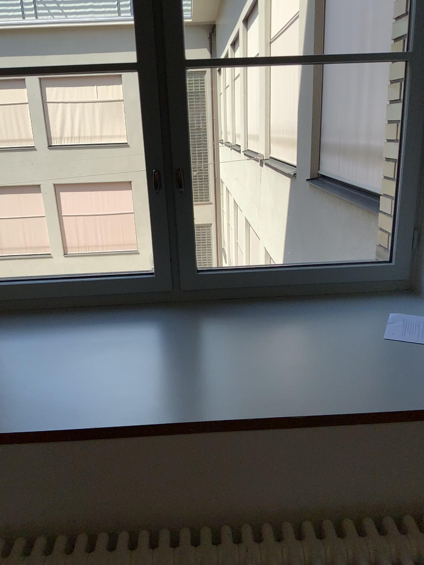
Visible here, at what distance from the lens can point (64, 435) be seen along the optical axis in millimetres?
1015

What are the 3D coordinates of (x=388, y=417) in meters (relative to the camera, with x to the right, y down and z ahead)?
(0.40, 0.31, 1.05)

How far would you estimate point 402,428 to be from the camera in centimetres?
106

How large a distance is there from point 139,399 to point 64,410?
0.17m

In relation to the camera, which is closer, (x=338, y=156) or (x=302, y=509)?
(x=302, y=509)

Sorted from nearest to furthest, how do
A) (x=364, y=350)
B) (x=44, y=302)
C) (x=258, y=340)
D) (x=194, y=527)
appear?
(x=194, y=527), (x=364, y=350), (x=258, y=340), (x=44, y=302)

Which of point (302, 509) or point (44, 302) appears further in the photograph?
point (44, 302)

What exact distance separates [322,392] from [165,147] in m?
0.93

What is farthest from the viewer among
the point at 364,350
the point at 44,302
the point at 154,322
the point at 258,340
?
the point at 44,302

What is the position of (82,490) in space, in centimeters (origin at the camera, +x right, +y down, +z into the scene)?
(-30, 49, 108)

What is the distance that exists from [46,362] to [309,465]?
748mm

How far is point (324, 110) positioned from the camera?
13.6ft

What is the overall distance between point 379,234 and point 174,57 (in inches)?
43.1

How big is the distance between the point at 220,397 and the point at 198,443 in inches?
4.6

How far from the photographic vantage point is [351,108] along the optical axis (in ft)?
12.8

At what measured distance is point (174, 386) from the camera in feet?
3.79

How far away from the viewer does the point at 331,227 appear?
3914 millimetres

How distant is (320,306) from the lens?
164 centimetres

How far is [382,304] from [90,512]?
1.13m

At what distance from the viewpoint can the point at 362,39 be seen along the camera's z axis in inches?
143

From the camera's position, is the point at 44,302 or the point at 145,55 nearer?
the point at 145,55

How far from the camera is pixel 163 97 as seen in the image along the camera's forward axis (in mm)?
1509

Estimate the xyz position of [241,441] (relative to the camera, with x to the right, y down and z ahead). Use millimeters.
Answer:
(67, 372, 1058)
